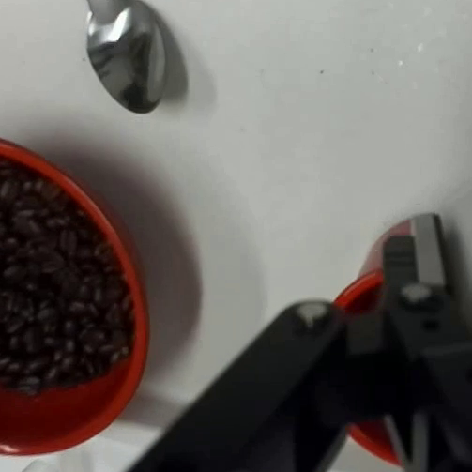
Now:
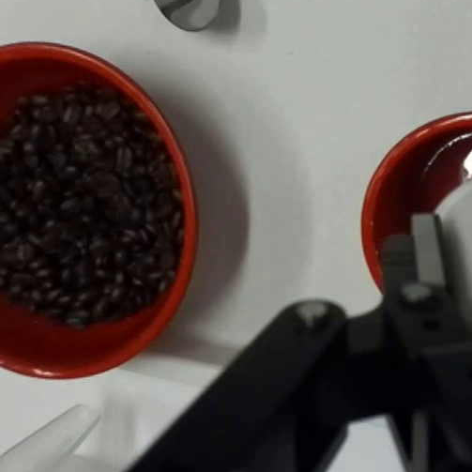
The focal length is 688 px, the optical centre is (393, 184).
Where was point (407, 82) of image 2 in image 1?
[364, 167]
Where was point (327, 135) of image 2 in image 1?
[280, 213]
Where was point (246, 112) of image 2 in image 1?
[196, 184]
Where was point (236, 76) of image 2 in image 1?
[185, 148]
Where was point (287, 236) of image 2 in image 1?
[240, 306]
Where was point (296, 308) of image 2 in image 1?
on the gripper
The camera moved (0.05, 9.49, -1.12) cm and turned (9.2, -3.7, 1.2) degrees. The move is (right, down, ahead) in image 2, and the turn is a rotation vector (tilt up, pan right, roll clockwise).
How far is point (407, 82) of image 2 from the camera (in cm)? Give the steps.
In image 1: (364, 167)
Lens distortion: small
Without the rotation = (364, 167) rotated by (-9.2, 3.7, -1.2) degrees = (409, 278)
Shift in y = 278 − 82 = 196 px
Pixels from centre = 278 − 184 = 94 px
Depth = (focal length × move down − pixels from centre × move ahead) ÷ shift = (688 × 9.49 − 94 × (-1.12)) ÷ 196 = (6529.12 − (-105.28)) ÷ 196 = 6634.4 ÷ 196 = 33.8 cm
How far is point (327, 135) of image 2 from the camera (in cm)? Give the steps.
In image 1: (280, 213)
Lens distortion: small
Without the rotation = (280, 213) rotated by (-9.2, 3.7, -1.2) degrees = (325, 327)
Shift in y = 327 − 135 = 192 px
Pixels from centre = 327 − 184 = 143 px
Depth = (focal length × move down − pixels from centre × move ahead) ÷ shift = (688 × 9.49 − 143 × (-1.12)) ÷ 192 = (6529.12 − (-160.16)) ÷ 192 = 6689.28 ÷ 192 = 34.8 cm
